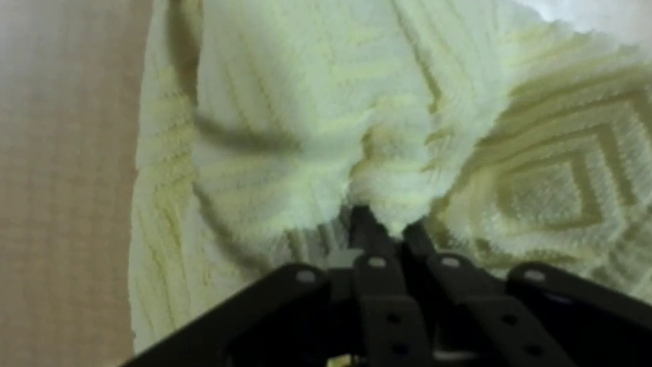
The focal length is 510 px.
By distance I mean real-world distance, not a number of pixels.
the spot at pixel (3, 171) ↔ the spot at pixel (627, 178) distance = 9.3 inches
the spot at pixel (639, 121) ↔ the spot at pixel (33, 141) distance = 9.2 inches
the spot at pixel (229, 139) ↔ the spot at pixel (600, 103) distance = 5.6 inches
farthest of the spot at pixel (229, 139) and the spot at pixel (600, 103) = the spot at pixel (600, 103)
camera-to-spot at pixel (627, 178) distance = 7.5 inches
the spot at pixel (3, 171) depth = 7.8 inches
